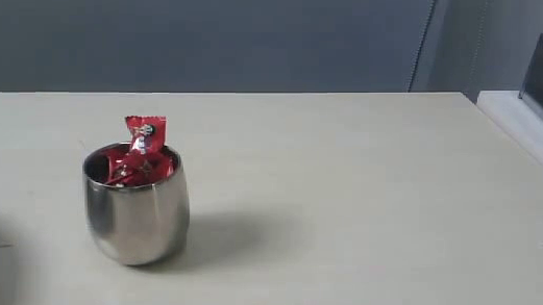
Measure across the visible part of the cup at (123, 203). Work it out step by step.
Physical span: about 6.9 cm
Edge pixels: (85, 206), (187, 200)
Span in the image = sqrt((187 - 85)^2 + (206 - 200)^2) = 102 px
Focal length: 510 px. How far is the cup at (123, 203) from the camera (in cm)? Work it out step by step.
Distance = focal length * physical span / span in the image = 510 * 6.9 / 102 = 34.5 cm
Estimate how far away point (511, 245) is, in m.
0.439
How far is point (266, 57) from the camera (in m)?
0.983
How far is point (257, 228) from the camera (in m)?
0.434
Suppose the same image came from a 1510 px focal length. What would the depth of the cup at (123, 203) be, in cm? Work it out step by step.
Distance = focal length * physical span / span in the image = 1510 * 6.9 / 102 = 102.1 cm
